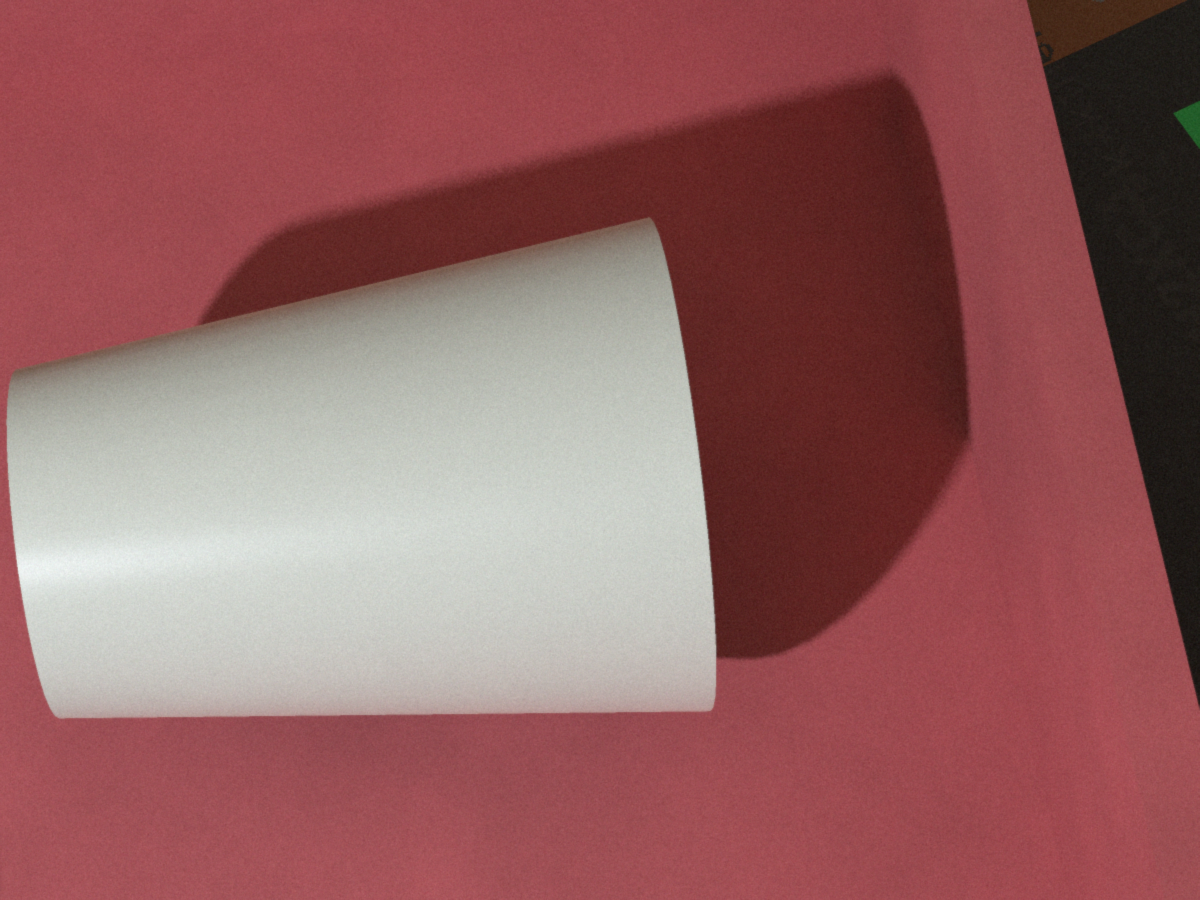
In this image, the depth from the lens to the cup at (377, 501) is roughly 0.48 m.
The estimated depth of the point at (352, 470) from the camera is 0.49 m.
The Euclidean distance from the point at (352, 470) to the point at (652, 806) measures 0.10 m.
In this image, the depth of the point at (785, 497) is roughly 0.57 m.
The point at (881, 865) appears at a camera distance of 0.54 m.
